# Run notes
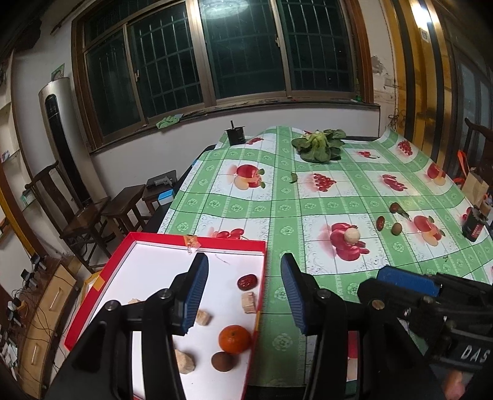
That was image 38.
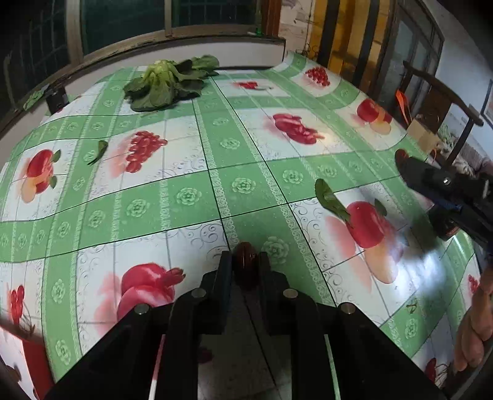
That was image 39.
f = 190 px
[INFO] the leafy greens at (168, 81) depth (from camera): 26.1 cm
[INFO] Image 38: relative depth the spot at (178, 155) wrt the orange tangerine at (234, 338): 131.6 cm
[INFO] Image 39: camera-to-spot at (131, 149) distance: 20.4 cm
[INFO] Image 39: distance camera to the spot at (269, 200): 16.7 cm
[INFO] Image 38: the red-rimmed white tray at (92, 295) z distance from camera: 20.9 cm
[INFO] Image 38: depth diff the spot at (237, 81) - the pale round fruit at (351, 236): 102.1 cm
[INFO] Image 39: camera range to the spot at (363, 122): 28.8 cm
